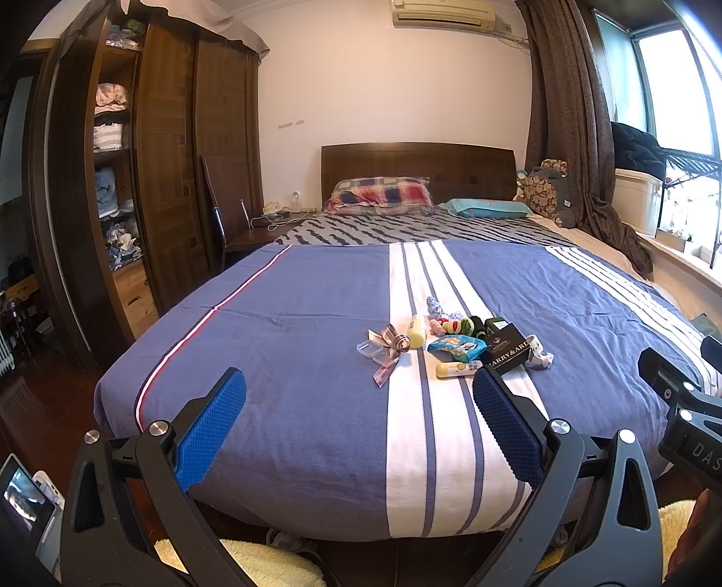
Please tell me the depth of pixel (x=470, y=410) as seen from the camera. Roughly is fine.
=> 12 in
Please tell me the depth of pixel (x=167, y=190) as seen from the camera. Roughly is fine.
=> 45 in
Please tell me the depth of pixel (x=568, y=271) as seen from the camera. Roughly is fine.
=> 29 in
